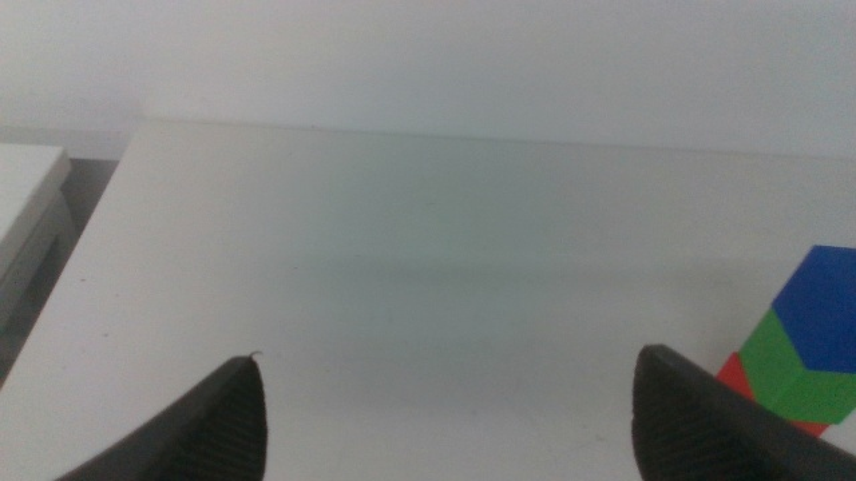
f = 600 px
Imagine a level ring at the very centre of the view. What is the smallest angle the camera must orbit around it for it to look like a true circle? 48°
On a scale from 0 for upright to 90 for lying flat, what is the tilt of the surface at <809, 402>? 1°
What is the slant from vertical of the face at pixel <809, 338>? 14°
